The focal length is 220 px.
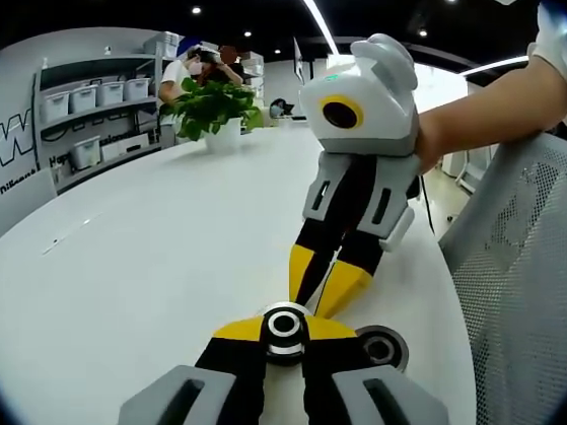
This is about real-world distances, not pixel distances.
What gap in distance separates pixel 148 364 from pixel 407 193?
215 millimetres

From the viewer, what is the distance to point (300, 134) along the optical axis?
1.255 metres

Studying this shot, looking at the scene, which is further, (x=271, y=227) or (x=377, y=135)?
(x=271, y=227)

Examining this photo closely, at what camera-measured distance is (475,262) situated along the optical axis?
15.5 centimetres

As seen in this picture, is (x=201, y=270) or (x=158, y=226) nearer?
(x=201, y=270)

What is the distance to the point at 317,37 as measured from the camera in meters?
3.670

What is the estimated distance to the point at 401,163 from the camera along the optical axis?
130 millimetres

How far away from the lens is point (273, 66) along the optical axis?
16.082 feet

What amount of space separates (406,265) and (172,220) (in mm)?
309

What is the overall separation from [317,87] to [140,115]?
9.808ft

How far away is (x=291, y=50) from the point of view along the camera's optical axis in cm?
445.0

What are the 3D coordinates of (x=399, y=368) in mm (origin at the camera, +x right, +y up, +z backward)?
(64, -88, -84)

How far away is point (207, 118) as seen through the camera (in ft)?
2.193

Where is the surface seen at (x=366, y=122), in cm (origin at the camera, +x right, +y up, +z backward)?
(5.1, 5.7, -11.8)

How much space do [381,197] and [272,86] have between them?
601.9cm

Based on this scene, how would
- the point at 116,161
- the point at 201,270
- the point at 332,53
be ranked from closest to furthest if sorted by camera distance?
the point at 201,270 < the point at 116,161 < the point at 332,53

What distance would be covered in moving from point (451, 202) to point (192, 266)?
122.01 inches

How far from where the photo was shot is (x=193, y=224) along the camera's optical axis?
0.276 m

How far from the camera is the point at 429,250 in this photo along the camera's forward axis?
0.208 m

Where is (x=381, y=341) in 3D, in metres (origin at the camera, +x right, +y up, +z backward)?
(0.058, -0.077, -0.101)

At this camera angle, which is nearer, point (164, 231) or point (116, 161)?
point (164, 231)

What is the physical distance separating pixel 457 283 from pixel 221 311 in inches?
9.43

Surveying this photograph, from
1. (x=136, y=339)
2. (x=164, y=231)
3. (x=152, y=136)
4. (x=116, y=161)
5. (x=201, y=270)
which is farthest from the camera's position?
(x=152, y=136)
